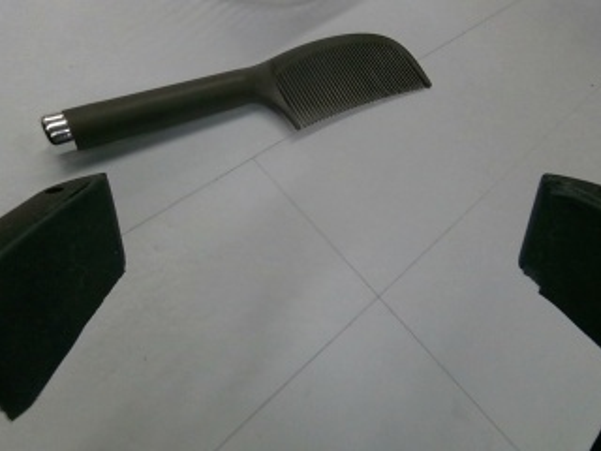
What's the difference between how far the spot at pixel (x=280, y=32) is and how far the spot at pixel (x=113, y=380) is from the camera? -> ~0.101 m
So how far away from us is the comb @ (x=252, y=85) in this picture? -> ~0.214 m
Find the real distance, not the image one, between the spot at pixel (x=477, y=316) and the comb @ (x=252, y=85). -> ~0.162 m
